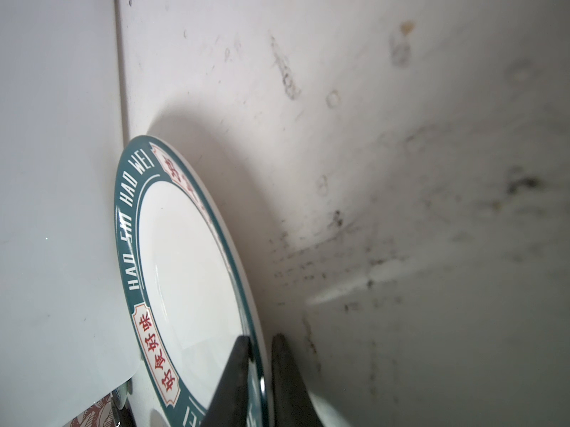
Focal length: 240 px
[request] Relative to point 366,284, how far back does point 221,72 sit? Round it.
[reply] Close to 0.02 metres.
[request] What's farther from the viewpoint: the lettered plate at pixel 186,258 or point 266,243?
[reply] The lettered plate at pixel 186,258 sits farther back.
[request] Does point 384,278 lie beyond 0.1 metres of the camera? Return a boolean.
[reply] false
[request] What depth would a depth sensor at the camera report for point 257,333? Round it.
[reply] Its depth is about 0.08 metres.
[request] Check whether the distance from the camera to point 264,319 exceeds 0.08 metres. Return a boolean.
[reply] true
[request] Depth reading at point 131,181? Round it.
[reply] Somewhere near 0.15 metres.
